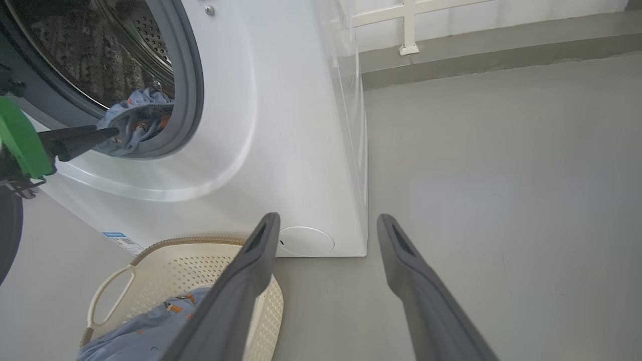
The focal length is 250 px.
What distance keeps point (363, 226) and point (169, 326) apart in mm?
374

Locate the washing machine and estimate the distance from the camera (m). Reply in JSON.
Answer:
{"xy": [281, 126], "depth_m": 0.268}

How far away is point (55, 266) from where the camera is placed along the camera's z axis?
656mm

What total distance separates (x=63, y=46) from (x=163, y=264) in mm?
423

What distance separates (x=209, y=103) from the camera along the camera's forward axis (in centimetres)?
28.2

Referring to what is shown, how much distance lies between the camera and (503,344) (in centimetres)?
33.0

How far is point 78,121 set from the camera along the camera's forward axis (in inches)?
13.99

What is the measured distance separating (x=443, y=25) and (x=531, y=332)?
1.01m

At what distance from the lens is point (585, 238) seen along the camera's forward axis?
396 mm

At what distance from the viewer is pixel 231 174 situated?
336mm

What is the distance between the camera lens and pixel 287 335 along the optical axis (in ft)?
1.33

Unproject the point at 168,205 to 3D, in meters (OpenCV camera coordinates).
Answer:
(-0.257, 0.046, 0.408)

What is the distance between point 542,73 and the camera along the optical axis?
75.4cm

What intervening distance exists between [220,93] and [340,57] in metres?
0.14

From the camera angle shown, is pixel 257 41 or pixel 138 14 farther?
pixel 138 14

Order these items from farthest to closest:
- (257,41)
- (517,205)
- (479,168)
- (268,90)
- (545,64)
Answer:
(545,64) → (479,168) → (517,205) → (268,90) → (257,41)

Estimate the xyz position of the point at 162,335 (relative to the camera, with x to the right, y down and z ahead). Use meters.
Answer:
(-0.258, 0.255, 0.384)

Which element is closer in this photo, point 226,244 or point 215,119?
point 215,119
